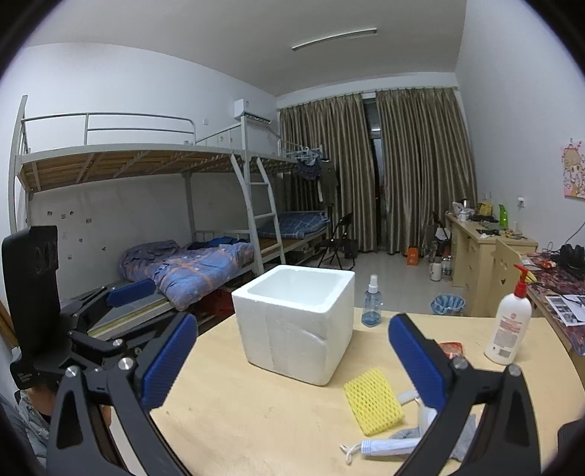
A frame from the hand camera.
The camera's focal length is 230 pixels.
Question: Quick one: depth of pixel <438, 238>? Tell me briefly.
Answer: That's 2.51m.

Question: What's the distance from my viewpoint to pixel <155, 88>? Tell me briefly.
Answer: The camera is 1.91m from pixel <155, 88>.

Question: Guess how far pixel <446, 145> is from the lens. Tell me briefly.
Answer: Estimated at 2.69m.

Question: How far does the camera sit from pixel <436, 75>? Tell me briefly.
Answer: Approximately 2.45m.

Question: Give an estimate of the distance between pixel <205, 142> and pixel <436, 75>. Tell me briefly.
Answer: 3.72m

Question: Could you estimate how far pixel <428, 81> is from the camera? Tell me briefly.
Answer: Somewhere near 2.56m.

